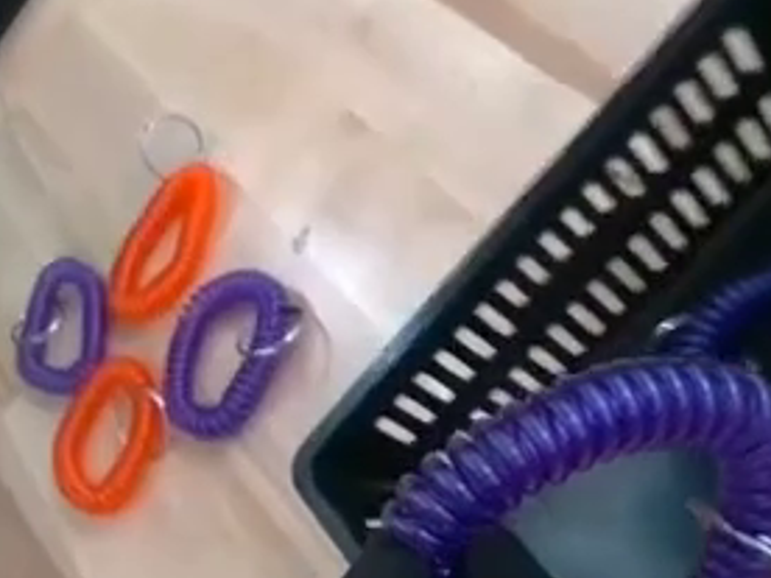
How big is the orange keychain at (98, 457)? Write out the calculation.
Real size ~ 5.2 cm
Opposite edges: (72, 504), (146, 373)
Size in the image = sqrt((146 - 72)**2 + (504 - 373)**2) = 150 px
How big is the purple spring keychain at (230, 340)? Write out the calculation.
Real size ~ 5.6 cm
Opposite edges: (184, 429), (264, 275)
Size in the image = sqrt((264 - 184)**2 + (429 - 275)**2) = 174 px
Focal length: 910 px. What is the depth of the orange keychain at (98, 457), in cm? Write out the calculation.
Depth = focal length * real size / size in the image = 910 * 5.2 / 150 = 31.5 cm
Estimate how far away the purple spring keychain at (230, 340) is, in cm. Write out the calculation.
Depth = focal length * real size / size in the image = 910 * 5.6 / 174 = 29.3 cm
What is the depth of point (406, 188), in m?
0.279
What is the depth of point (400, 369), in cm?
19.9
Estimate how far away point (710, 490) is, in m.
0.205
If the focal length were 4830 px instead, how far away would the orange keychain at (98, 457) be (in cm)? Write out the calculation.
Depth = focal length * real size / size in the image = 4830 * 5.2 / 150 = 167.4 cm
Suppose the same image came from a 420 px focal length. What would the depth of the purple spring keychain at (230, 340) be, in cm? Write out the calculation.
Depth = focal length * real size / size in the image = 420 * 5.6 / 174 = 13.5 cm
